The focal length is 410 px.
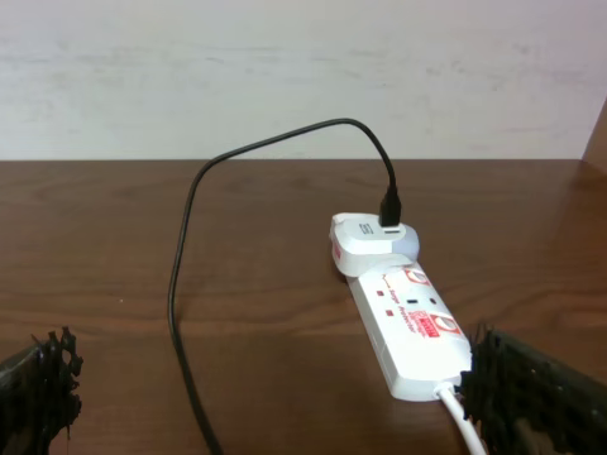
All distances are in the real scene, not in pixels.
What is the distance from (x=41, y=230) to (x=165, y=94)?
9.82 inches

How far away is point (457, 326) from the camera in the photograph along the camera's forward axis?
31.5cm

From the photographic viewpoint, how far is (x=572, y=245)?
47.3 cm

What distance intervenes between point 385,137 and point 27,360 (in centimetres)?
61.2

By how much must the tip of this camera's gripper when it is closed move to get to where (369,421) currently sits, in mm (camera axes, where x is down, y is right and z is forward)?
(89, 52, 172)

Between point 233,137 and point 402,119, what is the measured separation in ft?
0.83

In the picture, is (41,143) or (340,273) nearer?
(340,273)

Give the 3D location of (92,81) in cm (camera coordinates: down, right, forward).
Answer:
(-19.8, -28.5, 52.6)

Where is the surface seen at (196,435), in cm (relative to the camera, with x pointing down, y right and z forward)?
(12.8, -6.6, 24.6)

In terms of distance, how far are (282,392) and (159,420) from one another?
0.08 m

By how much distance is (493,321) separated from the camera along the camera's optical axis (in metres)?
0.36

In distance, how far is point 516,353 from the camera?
0.291ft

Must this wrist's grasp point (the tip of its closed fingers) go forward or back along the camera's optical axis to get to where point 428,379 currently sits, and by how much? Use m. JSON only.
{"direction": "forward", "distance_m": 0.180}

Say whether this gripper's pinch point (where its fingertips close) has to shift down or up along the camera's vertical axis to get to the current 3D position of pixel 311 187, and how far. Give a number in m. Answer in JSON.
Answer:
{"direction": "up", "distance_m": 0.087}

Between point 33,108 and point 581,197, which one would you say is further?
point 581,197

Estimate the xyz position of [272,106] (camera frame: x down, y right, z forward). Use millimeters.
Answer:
(-173, -45, 587)

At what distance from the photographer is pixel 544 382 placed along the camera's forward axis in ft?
0.26

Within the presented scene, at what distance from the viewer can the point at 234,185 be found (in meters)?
0.54

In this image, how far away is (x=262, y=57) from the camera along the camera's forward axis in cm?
54.9

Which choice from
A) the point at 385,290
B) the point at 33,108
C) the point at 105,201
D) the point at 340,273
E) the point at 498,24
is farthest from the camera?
the point at 498,24

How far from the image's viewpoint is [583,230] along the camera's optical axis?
50.2cm

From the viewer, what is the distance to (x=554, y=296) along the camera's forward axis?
1.296 ft

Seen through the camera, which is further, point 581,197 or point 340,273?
point 581,197

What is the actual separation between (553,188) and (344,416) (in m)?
0.48

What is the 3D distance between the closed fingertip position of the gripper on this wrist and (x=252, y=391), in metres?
0.20

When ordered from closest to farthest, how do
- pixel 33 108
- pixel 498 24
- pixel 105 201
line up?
1. pixel 105 201
2. pixel 33 108
3. pixel 498 24

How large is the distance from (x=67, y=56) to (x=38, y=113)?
0.307ft
